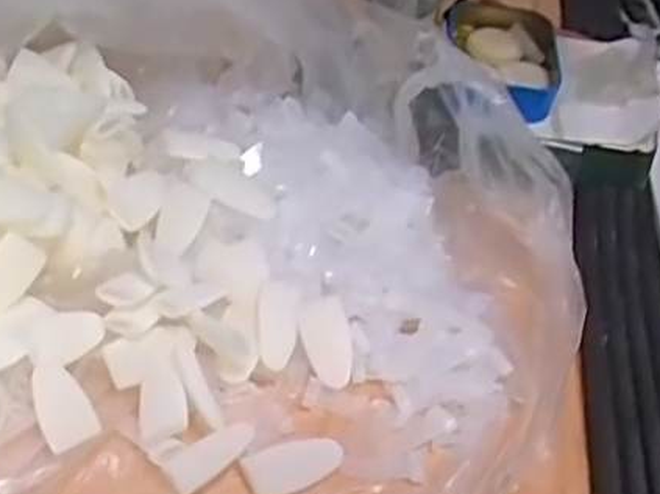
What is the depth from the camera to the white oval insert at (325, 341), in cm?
43.5
